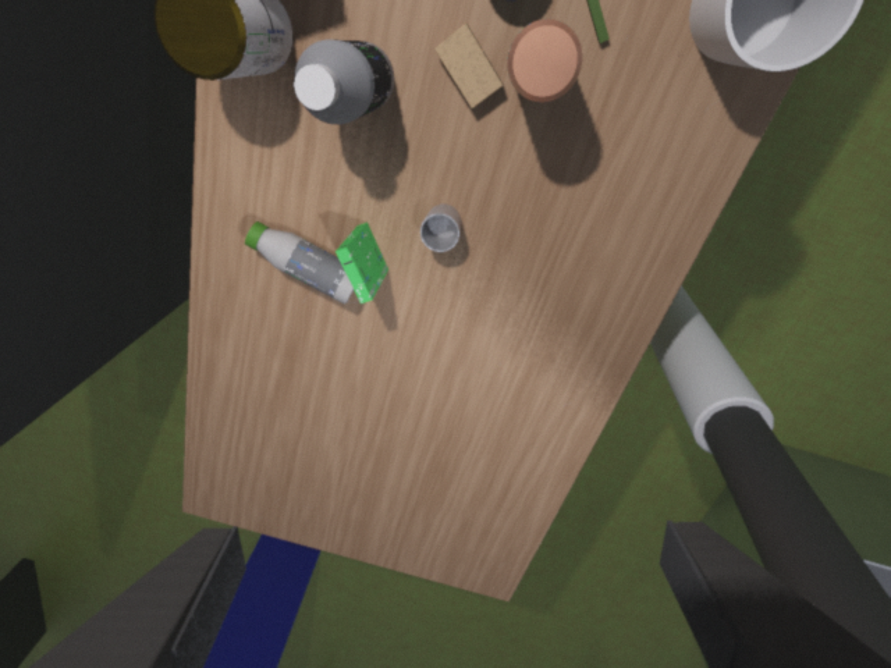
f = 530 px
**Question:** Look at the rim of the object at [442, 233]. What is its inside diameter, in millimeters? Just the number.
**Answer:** 37

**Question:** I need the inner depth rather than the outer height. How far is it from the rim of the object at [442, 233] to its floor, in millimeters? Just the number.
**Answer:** 38

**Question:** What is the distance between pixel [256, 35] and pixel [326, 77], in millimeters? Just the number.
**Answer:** 99

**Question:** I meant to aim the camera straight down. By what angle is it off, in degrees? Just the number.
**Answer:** 29

